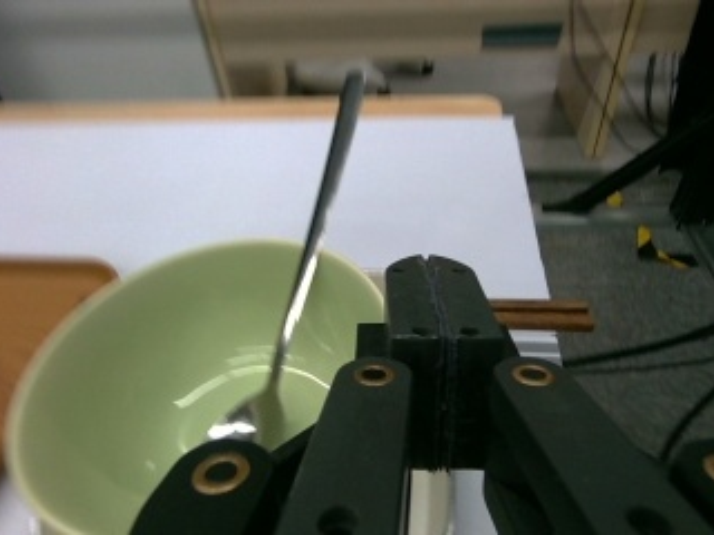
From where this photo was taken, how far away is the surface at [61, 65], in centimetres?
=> 151.6
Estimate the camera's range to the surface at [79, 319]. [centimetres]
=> 18.1
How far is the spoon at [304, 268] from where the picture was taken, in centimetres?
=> 19.3
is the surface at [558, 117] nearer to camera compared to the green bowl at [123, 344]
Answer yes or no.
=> no
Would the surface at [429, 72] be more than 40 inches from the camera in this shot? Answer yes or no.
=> yes
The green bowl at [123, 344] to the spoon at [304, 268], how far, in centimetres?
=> 7.6
